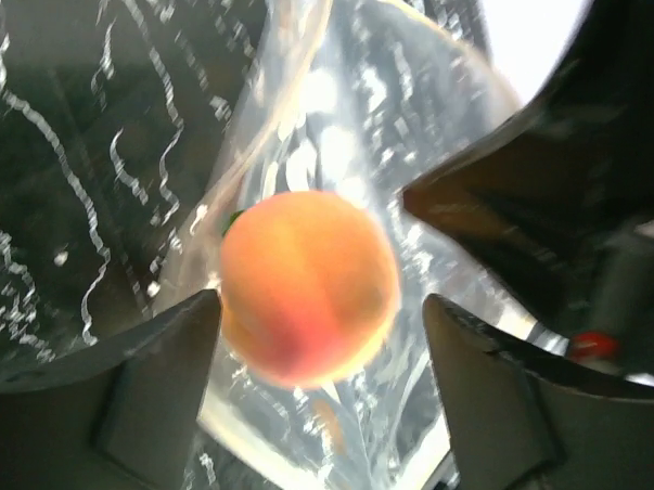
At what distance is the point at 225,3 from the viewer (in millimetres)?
283

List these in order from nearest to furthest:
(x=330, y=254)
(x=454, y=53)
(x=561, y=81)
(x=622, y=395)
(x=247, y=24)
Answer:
(x=622, y=395) → (x=561, y=81) → (x=330, y=254) → (x=247, y=24) → (x=454, y=53)

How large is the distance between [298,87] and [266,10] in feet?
0.188

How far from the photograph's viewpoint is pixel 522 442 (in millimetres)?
71

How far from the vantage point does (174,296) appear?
0.806 feet

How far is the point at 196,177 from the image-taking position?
260mm

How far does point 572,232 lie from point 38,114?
23.6cm

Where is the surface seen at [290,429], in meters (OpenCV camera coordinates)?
(-0.026, 0.130, 0.293)

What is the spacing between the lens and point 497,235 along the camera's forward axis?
0.446ft

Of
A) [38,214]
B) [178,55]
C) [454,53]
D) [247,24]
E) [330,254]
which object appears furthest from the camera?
[454,53]

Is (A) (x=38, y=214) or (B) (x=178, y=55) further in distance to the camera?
(B) (x=178, y=55)

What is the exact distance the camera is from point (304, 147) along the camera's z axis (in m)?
0.320

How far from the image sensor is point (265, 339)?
150 millimetres

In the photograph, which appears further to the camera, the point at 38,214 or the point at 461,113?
the point at 461,113

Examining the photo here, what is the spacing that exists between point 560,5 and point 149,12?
51.5 centimetres

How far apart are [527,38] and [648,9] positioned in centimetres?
59.0

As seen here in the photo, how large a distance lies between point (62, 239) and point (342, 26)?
0.276m

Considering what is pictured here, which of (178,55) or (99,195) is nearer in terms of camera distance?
(99,195)

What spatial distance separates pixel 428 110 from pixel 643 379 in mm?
386

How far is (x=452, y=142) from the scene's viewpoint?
46.4 centimetres

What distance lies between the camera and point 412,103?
0.419 meters

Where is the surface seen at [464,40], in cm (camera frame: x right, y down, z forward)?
(16.3, -24.1, 49.9)

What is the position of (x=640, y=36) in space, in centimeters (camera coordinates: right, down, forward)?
(5.3, -3.5, 7.1)
